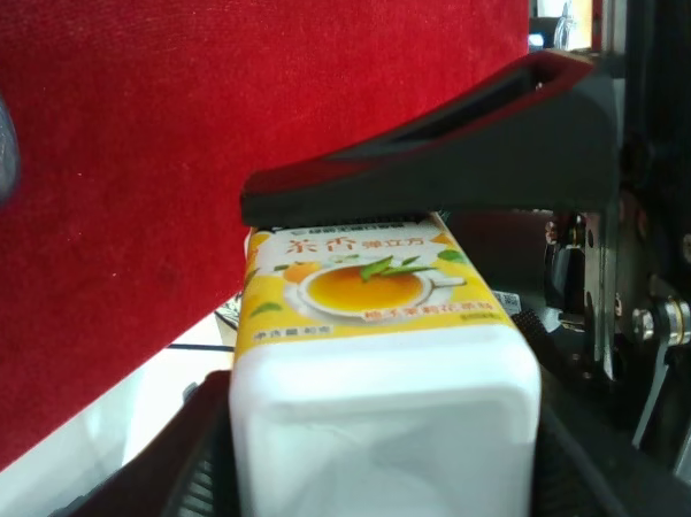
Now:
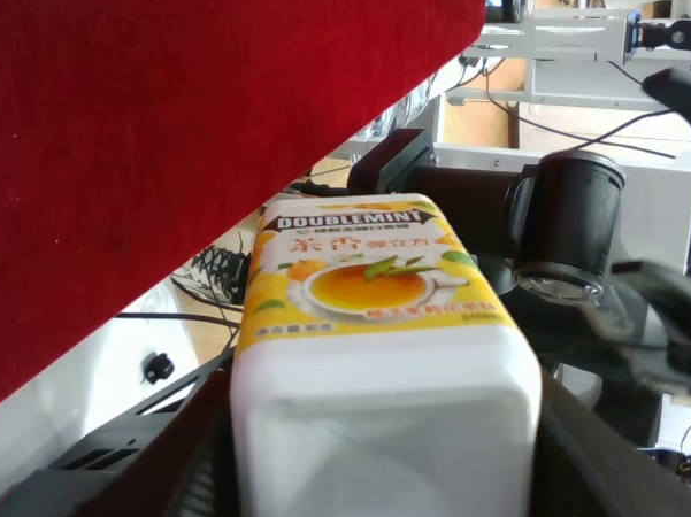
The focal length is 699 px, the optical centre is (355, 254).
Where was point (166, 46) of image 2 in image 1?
[222, 88]
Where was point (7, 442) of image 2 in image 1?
[51, 468]
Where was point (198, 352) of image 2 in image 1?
hidden
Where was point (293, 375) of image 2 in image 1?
moved
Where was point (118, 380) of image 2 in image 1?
[160, 409]
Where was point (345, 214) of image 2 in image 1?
moved
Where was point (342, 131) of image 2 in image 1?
hidden
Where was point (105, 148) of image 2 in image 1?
[162, 186]
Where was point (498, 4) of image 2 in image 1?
[539, 43]
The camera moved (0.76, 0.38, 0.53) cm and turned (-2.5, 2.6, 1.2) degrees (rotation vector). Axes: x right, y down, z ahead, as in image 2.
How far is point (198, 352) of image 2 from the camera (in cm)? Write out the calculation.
Same point in image 1: hidden, so can't triangulate
Estimated depth ≈ 72.5 cm
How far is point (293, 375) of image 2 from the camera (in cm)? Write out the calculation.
Same point in image 1: it moved, so can't triangulate
Estimated depth ≈ 8.3 cm
